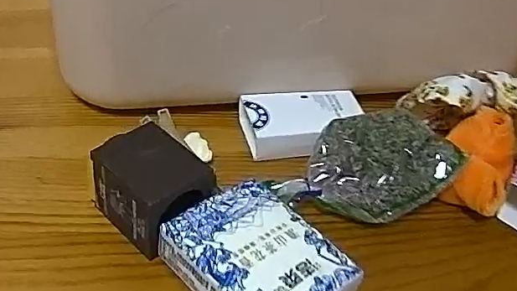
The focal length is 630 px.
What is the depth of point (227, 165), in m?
0.287
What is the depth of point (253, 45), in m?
0.281
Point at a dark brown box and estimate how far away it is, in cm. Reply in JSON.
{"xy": [147, 185], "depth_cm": 23.2}
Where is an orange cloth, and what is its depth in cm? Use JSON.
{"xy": [483, 160], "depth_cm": 26.3}
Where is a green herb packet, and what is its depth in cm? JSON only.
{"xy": [382, 164], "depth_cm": 25.5}
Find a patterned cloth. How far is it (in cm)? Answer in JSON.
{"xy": [483, 90], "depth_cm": 28.1}
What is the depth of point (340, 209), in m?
0.258
